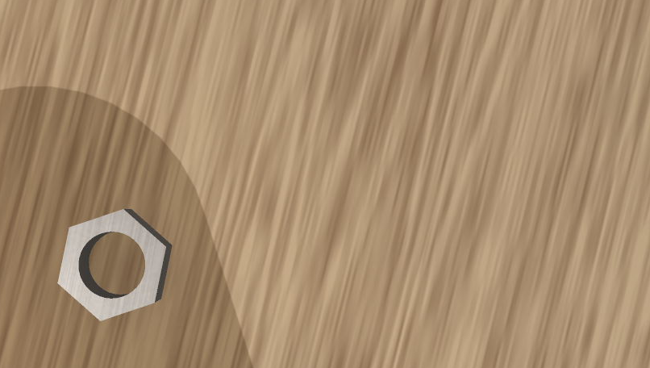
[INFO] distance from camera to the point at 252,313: 223mm
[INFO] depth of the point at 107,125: 224mm
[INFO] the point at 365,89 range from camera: 225mm
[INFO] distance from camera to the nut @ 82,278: 214mm
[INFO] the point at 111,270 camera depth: 223mm
